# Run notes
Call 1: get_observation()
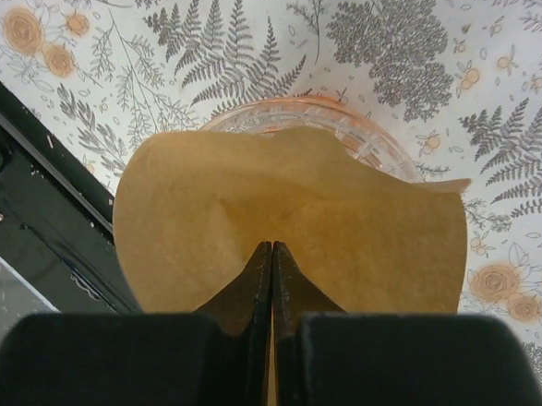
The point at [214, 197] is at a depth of 125 mm.
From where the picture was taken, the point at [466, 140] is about 308 mm away.
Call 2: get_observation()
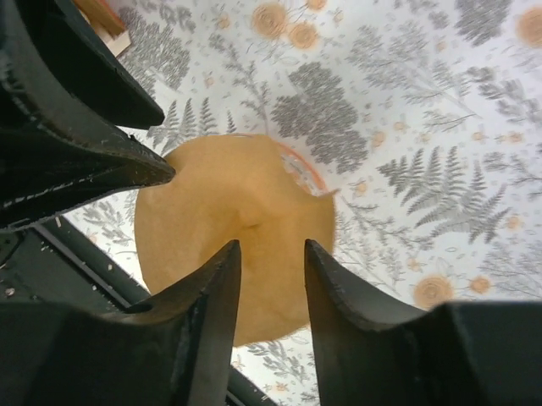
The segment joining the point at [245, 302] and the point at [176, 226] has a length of 59 mm.
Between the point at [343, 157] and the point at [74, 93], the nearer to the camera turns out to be the point at [74, 93].
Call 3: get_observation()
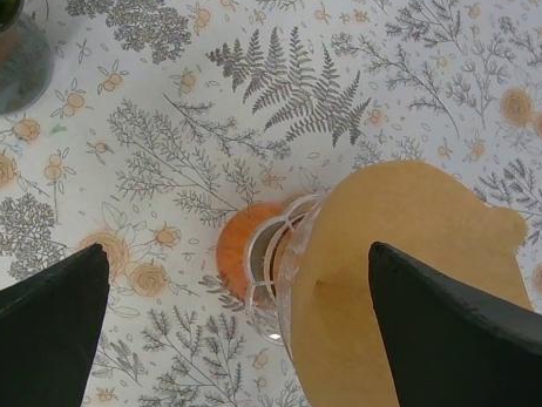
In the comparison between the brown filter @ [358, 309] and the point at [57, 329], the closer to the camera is the point at [57, 329].
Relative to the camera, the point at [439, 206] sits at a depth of 196 mm.
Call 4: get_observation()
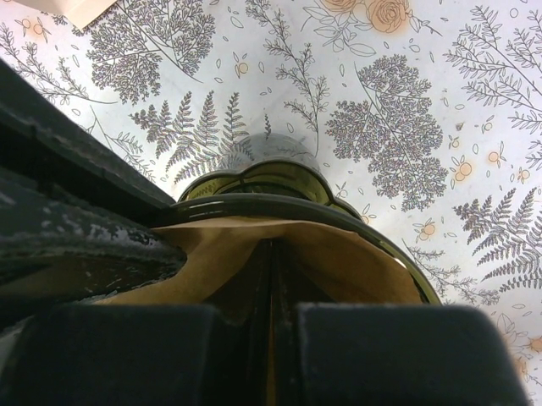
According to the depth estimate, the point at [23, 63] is 256 mm from the camera.
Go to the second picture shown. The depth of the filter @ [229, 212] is 220 mm.
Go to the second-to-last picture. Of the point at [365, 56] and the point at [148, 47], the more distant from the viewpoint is the point at [365, 56].
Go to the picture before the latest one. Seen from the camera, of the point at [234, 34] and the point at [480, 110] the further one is the point at [480, 110].
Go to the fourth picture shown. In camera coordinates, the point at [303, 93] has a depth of 262 mm.
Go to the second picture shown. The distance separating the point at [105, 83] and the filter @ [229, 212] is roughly 104 mm.
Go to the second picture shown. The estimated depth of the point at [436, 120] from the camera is 370 mm.
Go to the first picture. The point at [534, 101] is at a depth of 292 mm.
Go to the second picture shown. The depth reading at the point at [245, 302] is 187 mm.
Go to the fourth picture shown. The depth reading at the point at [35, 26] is 249 mm.
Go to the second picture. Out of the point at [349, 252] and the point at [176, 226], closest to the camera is the point at [176, 226].
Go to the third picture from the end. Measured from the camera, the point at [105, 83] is 149 mm away.
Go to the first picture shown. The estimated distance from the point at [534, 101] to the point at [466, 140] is 58 mm.
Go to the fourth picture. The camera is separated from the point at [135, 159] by 280 mm.
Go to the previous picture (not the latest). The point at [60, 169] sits 356 mm from the camera.
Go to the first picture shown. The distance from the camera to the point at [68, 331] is 33 mm.
